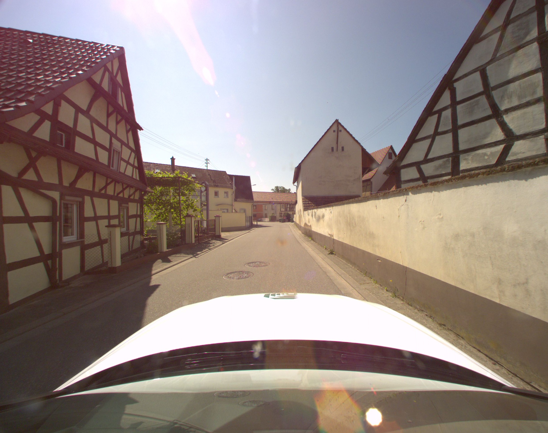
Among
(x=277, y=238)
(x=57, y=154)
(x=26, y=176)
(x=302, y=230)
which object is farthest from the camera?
(x=302, y=230)

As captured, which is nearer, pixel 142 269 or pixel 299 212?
pixel 142 269

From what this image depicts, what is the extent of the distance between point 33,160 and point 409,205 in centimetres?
712

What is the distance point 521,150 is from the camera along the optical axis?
6087 mm

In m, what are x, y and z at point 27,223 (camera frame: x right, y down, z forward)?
(-4.79, 0.15, 3.92)

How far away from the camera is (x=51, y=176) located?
4529 mm

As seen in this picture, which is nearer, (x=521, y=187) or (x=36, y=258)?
(x=521, y=187)

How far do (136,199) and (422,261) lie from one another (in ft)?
36.1

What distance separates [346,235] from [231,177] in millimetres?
31019

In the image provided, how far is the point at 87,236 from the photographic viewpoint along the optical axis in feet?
19.0

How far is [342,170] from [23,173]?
17.0m

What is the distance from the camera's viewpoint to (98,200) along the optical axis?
6.38m

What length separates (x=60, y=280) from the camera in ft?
15.2

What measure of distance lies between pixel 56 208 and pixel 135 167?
209 inches

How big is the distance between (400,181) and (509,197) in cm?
838

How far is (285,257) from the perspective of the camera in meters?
7.72

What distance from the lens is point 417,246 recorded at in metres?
3.14

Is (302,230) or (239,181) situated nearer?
(302,230)

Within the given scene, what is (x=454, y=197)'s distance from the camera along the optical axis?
2438 millimetres

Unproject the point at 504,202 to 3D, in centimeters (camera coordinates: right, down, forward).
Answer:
(210, -12, 190)

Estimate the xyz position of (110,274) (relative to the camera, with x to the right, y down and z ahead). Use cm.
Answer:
(-472, 165, 578)

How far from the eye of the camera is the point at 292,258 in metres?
7.57

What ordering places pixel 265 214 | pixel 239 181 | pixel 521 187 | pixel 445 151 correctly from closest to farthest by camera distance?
pixel 521 187 < pixel 445 151 < pixel 239 181 < pixel 265 214
